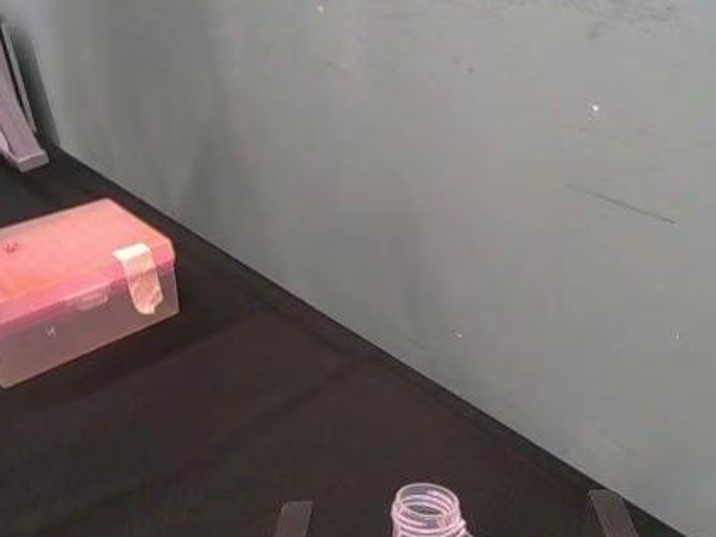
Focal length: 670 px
- point (566, 525) z distance from camera (centimetres): 31.3
- lens-to-point (165, 7) distance (centimetres): 107.6
- depth reading for point (66, 326) (centimetres): 39.7
- depth separation point (408, 512) to point (385, 109) (centimetres): 64.3
- range offset point (523, 12) behind point (105, 527) (centimetres): 31.9
- point (66, 326) distance from point (408, 512) (centimetres): 28.6
- dist point (566, 525) to point (165, 7) (centimetres): 101.2
